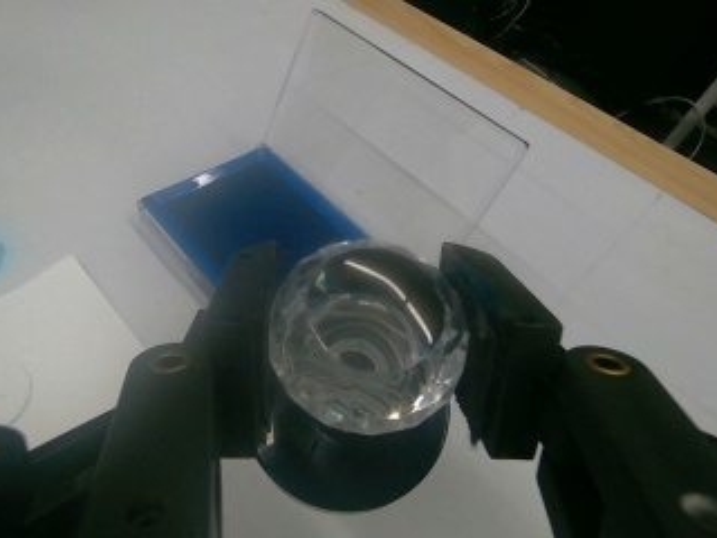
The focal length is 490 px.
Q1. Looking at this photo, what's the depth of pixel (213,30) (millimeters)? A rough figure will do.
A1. 404mm

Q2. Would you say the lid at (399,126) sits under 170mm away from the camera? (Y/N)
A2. N

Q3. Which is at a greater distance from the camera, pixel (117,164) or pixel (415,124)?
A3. Pixel (117,164)

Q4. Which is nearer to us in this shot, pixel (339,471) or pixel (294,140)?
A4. Pixel (339,471)

